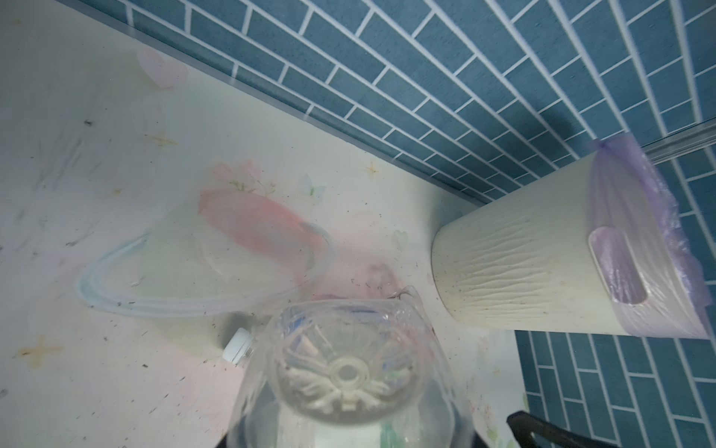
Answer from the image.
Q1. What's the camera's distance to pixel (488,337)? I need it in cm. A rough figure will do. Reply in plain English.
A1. Pixel (488,337) has a depth from the camera of 57 centimetres.

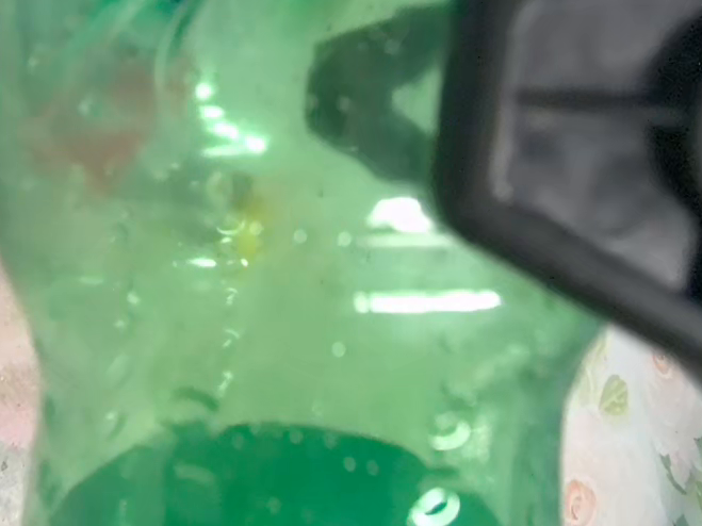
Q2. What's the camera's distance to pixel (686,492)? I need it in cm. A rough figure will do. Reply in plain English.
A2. Pixel (686,492) has a depth from the camera of 51 centimetres.

